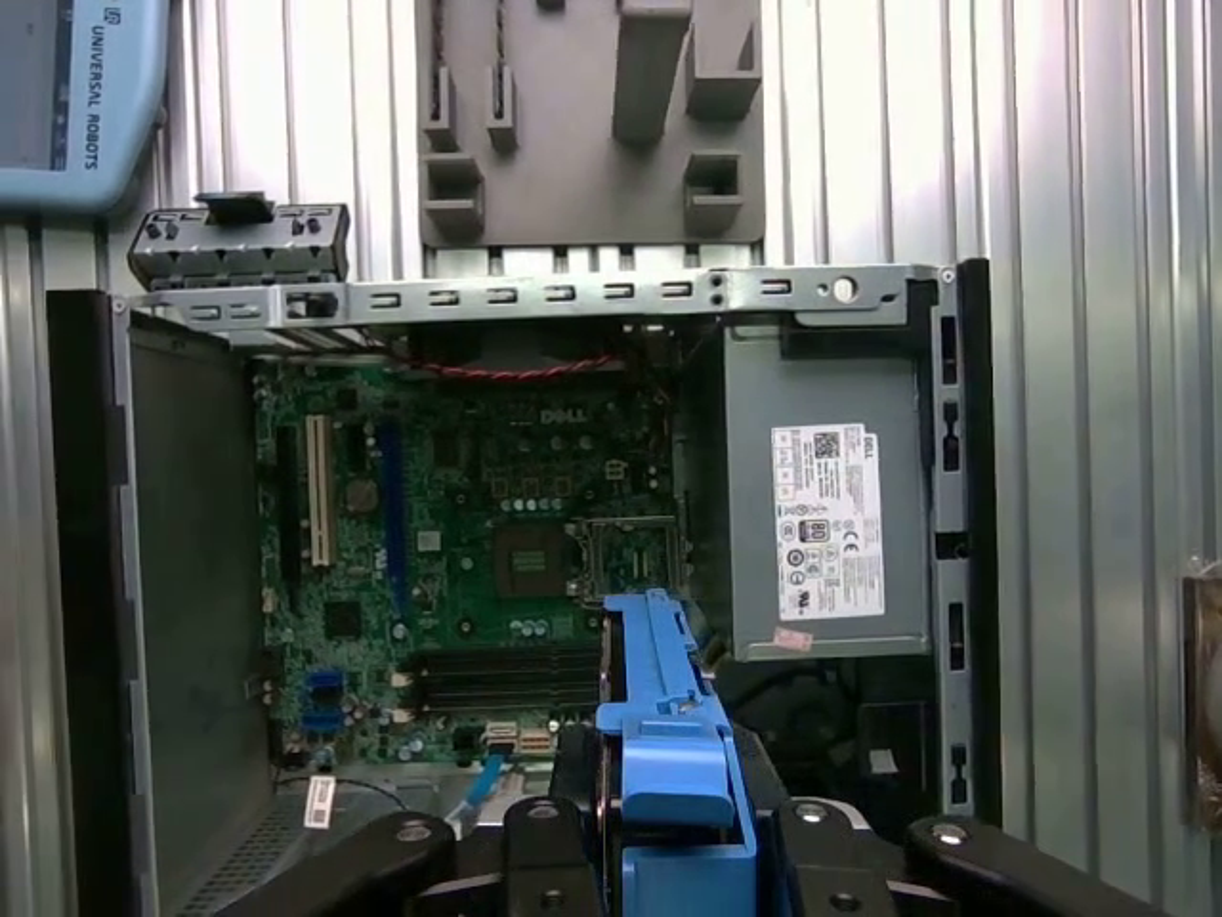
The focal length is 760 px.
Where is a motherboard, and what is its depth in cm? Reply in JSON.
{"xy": [495, 554], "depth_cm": 44.3}
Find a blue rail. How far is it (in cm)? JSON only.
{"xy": [657, 736], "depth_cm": 13.1}
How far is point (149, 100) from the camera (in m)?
0.421
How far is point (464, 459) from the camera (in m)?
0.443
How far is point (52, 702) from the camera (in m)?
0.460
